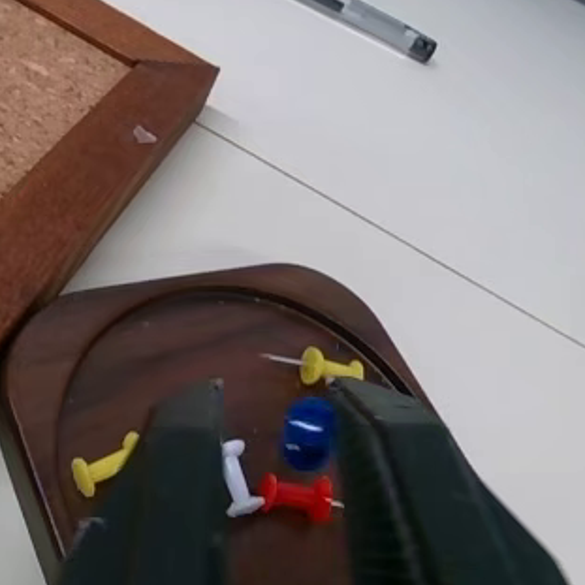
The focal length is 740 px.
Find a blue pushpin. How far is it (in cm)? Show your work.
Position in the image: (307, 433)
Endpoints: (307, 397), (307, 473)
Span in the image = 473 − 397 = 76 px
Real span ≈ 1.6 cm
Distance = focal length × real span ÷ span in the image = 740 × 1.6 ÷ 76 = 15.6 cm
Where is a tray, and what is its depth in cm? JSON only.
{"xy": [70, 384], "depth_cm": 13.5}
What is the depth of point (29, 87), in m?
0.174
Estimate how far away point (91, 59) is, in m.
0.190
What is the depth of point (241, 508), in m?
0.136
